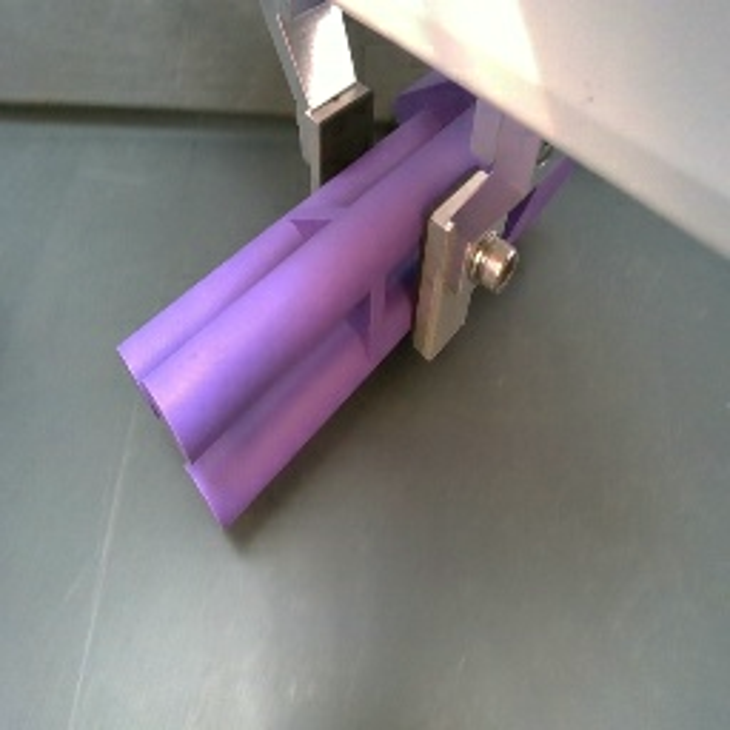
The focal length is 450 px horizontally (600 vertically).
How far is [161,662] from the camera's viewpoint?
107 millimetres

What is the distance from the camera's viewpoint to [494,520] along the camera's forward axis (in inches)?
5.06

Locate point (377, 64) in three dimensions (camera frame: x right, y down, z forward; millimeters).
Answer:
(9, -101, 197)

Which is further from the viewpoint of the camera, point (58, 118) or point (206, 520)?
point (58, 118)

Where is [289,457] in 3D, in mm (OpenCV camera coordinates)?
(-18, 18, 121)

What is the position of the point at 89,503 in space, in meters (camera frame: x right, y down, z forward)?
(-0.075, 0.028, 0.124)

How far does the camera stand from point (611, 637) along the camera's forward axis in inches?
4.56

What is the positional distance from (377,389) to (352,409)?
0.41 inches

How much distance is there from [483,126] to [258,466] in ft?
0.281

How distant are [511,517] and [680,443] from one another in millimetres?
64

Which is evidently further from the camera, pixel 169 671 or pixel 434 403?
pixel 434 403

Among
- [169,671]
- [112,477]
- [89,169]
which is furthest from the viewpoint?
[89,169]

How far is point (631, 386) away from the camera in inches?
6.02

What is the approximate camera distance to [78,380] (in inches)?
5.56

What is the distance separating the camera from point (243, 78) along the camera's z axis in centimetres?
19.6

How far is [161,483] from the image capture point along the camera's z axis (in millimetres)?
128

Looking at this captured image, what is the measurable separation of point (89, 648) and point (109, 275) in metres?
0.097

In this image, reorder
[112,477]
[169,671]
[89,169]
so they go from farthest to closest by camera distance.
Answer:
[89,169] > [112,477] > [169,671]

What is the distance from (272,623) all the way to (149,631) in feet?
0.099

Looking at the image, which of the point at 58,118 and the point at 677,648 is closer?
the point at 677,648

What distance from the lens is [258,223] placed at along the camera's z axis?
0.178m

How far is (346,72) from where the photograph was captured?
136 mm
